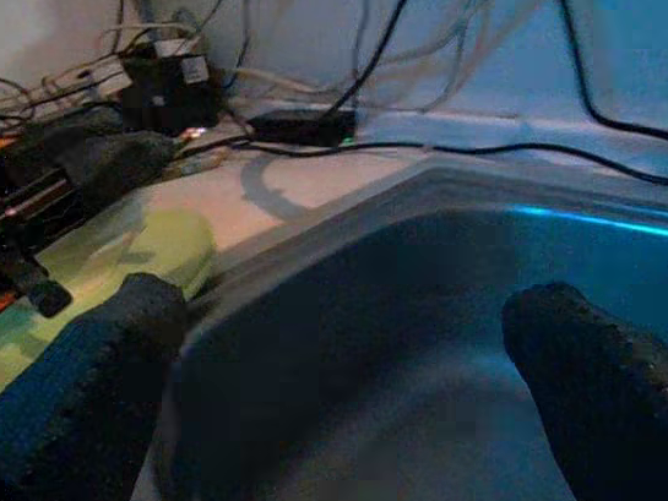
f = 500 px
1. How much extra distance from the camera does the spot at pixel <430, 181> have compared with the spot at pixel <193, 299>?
14.7 cm
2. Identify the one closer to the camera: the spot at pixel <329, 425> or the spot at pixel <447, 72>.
the spot at pixel <329, 425>
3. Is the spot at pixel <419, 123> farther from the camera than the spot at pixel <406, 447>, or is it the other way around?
the spot at pixel <419, 123>
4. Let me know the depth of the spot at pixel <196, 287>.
28.7 cm
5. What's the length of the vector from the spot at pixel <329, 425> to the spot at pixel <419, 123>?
33.0 cm
